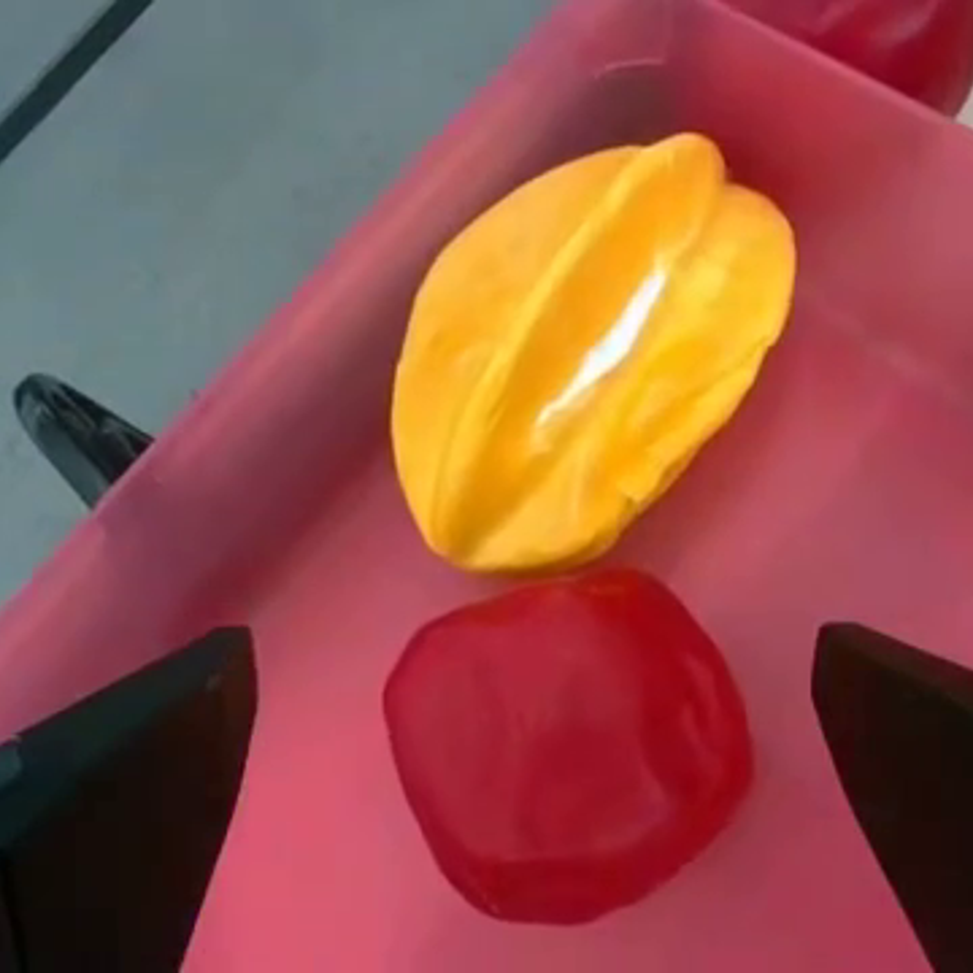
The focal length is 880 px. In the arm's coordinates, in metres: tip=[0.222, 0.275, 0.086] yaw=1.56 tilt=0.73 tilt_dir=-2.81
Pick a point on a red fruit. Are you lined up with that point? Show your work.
Red fruit: pixel (568, 736)
Spot straight below the gripper: (595, 680)
Error right in the image ≈ -0.005 m
Error up in the image ≈ -0.008 m
Image right, in the arm's axes = (cos(yaw), sin(yaw)) = (cos(1.56), sin(1.56)) = (0.011, 1.000)
Image up, in the arm's axes = (-sin(yaw), cos(yaw)) = (-1.000, 0.011)
Move = error right × image right + error up × image up = -0.005 × (0.011, 1.000) + (-0.008) × (-1.000, 0.011) = (0.008, -0.005) m
Goal = tip + move = (0.222, 0.275) + (0.008, -0.005) = (0.230, 0.270) m
Length of the move = √(0.008² + (-0.005)²) = 0.009 m
Lined up (within 0.02 m)? 0.009 < 0.02, so yes
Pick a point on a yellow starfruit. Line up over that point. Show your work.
Yellow starfruit: pixel (593, 344)
Spot straight below the gripper: (595, 680)
Error right in the image ≈ 0.001 m
Error up in the image ≈ 0.063 m
Image right, in the arm's axes = (cos(yaw), sin(yaw)) = (cos(1.56), sin(1.56)) = (0.011, 1.000)
Image up, in the arm's axes = (-sin(yaw), cos(yaw)) = (-1.000, 0.011)
Move = error right × image right + error up × image up = 0.001 × (0.011, 1.000) + 0.063 × (-1.000, 0.011) = (-0.063, 0.002) m
Goal = tip + move = (0.222, 0.275) + (-0.063, 0.002) = (0.159, 0.277) m
Length of the move = √((-0.063)² + 0.002²) = 0.063 m
Lined up to begin with (within 0.02 m)? 0.063 ≥ 0.02, so no
